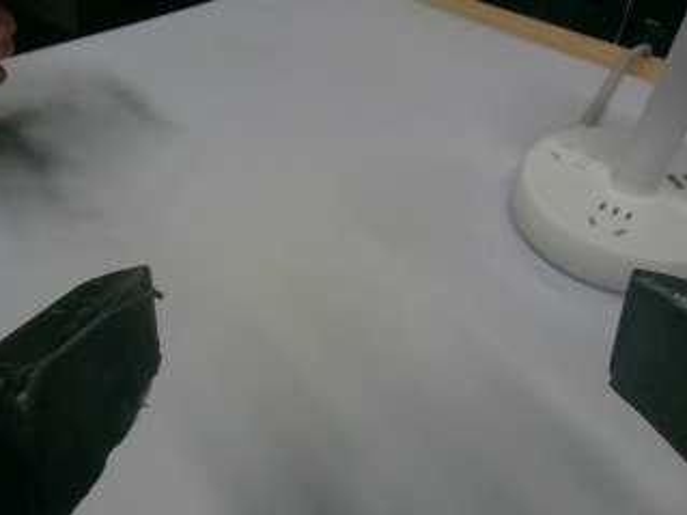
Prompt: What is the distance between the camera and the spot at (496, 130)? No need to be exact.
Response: 35 cm

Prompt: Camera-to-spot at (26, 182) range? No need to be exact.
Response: 32 cm

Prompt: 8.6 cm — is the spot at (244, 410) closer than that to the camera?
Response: no

